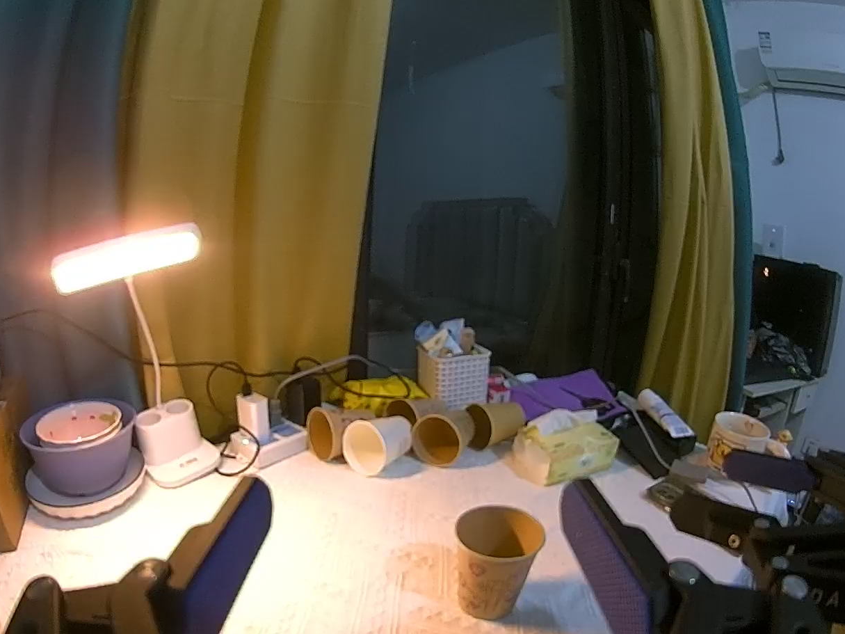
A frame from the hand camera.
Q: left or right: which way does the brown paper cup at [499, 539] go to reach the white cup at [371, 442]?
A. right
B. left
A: B
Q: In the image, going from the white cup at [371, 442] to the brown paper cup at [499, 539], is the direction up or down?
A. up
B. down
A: B
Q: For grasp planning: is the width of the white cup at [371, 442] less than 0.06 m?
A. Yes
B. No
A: B
